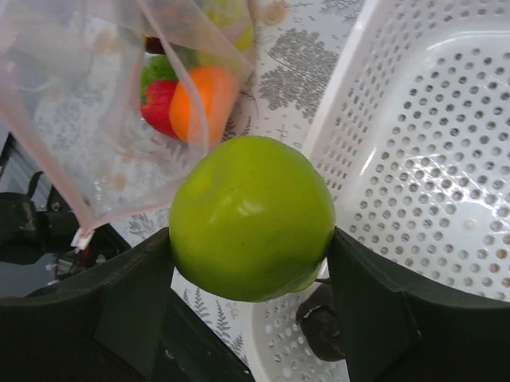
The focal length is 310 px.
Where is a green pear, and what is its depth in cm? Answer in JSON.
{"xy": [251, 216], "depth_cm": 10.8}
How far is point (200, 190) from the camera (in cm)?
11.7
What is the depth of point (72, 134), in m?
0.529
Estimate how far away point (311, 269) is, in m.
0.125
